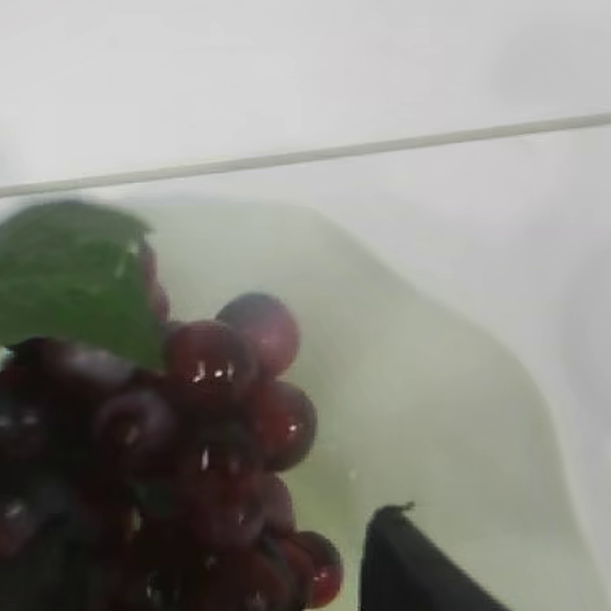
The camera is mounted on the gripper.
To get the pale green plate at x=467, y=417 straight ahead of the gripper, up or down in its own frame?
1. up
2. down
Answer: 2
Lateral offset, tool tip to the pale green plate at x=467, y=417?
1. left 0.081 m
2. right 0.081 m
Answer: 2
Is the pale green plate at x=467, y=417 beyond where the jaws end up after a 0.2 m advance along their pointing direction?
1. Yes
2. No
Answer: 2
